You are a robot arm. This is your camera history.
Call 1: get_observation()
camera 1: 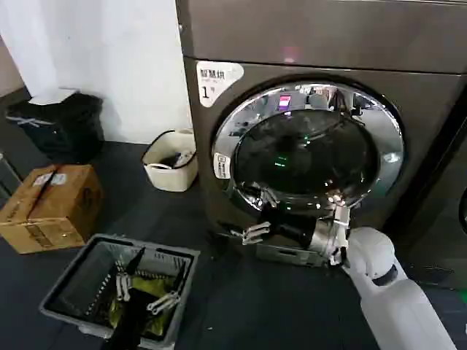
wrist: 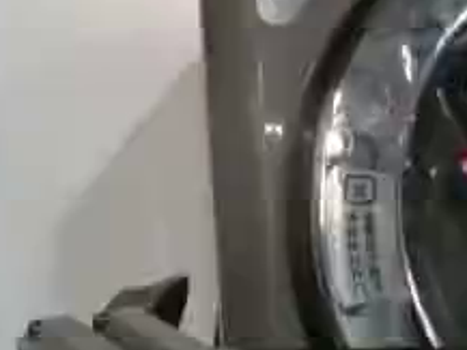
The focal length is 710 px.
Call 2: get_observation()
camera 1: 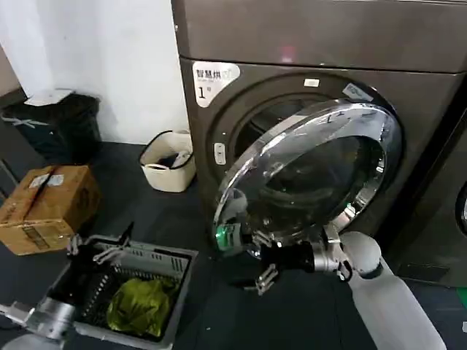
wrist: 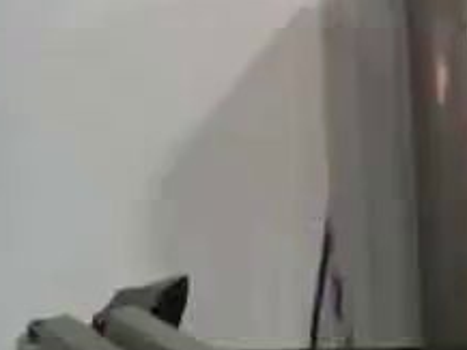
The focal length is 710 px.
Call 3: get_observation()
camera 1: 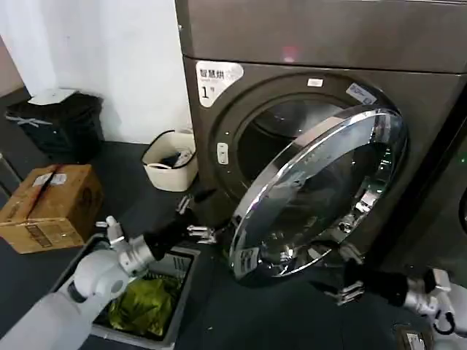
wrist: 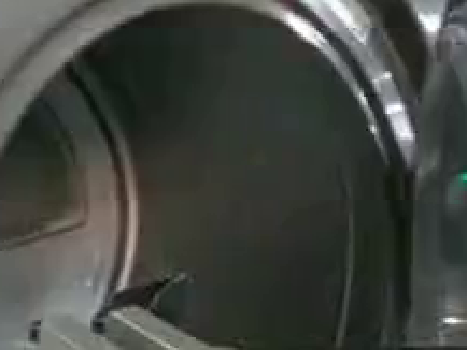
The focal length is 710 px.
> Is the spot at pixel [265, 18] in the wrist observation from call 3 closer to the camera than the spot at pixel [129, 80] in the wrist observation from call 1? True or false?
true
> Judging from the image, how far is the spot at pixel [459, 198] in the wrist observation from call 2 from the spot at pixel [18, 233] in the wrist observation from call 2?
969mm
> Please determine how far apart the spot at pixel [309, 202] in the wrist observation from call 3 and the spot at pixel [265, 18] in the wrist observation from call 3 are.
190mm
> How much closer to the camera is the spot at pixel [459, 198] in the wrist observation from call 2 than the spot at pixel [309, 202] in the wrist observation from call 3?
128mm
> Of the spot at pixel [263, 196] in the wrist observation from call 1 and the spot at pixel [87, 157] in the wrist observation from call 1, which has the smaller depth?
the spot at pixel [263, 196] in the wrist observation from call 1
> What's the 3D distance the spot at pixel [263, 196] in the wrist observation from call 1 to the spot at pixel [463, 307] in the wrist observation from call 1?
206mm
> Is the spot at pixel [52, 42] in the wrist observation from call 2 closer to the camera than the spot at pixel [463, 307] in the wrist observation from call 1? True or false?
false
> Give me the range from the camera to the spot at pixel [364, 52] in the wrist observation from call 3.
603mm
